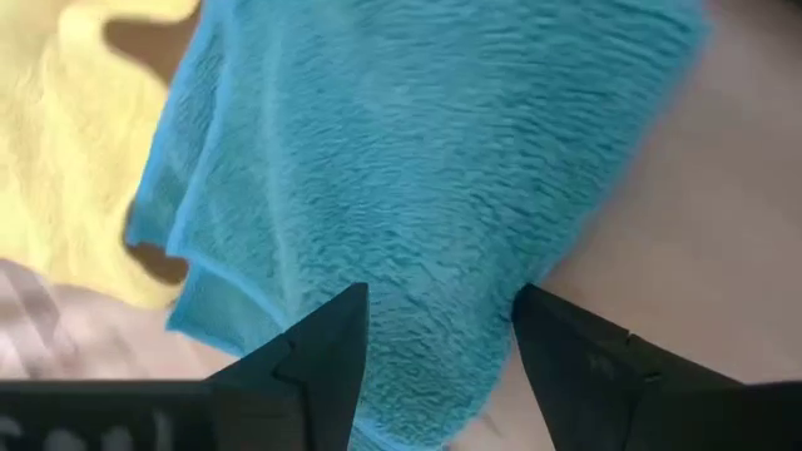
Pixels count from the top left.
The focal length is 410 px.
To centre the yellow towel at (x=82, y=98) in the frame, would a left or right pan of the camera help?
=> left
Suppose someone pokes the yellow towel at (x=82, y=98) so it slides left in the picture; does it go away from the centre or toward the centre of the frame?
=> away from the centre
